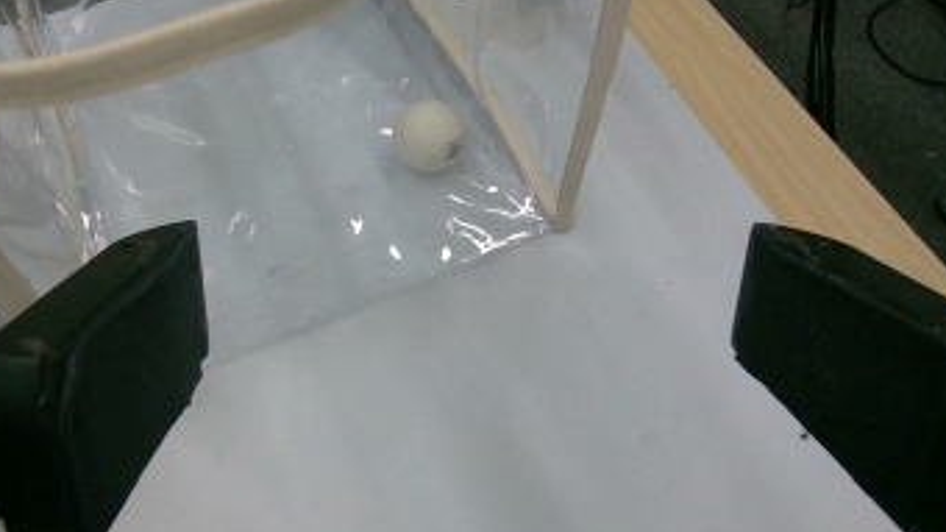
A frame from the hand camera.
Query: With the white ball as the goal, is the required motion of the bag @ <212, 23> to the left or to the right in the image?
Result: right
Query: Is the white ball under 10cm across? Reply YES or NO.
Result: YES.
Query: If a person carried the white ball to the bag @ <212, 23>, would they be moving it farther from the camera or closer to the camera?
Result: closer
